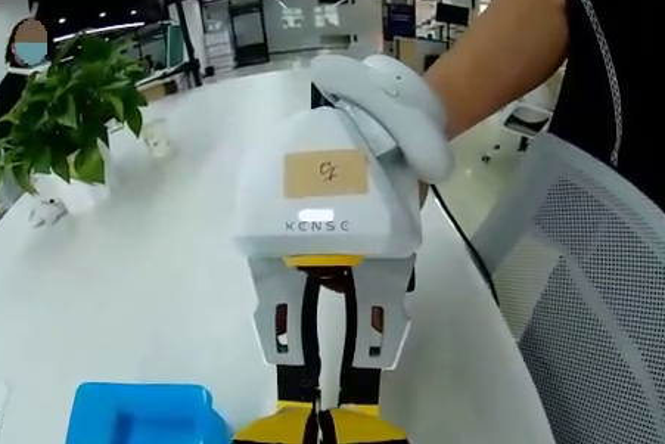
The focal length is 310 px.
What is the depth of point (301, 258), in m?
0.100
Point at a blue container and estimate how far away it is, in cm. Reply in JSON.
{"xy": [139, 440], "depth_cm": 19.7}
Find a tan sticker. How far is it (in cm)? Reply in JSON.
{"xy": [335, 171], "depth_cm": 8.9}
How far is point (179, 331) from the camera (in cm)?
28.0
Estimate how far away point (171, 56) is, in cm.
121.0
